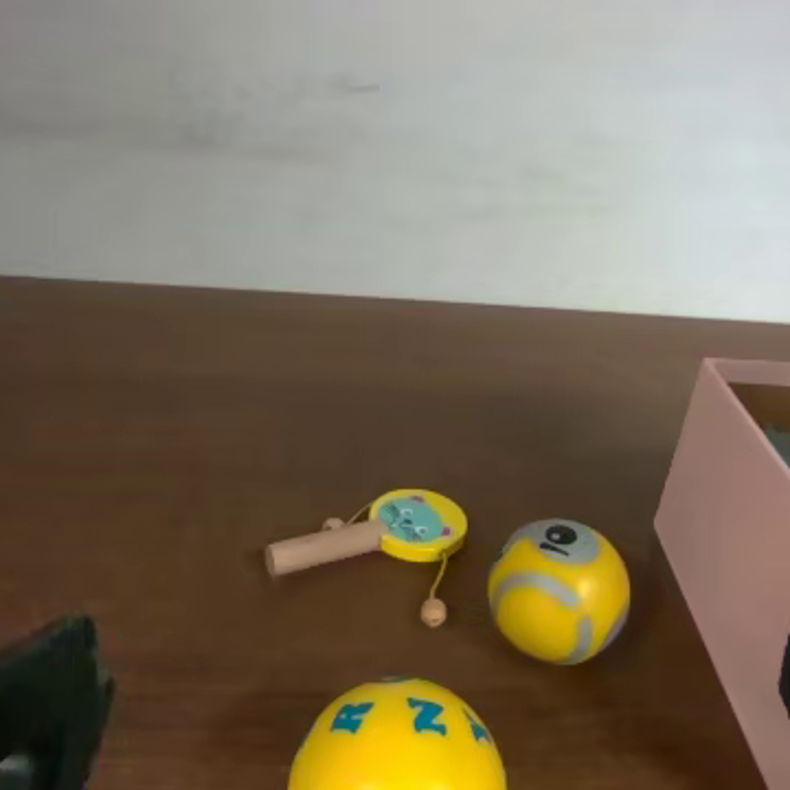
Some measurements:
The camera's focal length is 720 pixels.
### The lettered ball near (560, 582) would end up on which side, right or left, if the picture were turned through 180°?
left

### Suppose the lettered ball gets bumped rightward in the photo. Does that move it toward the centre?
no

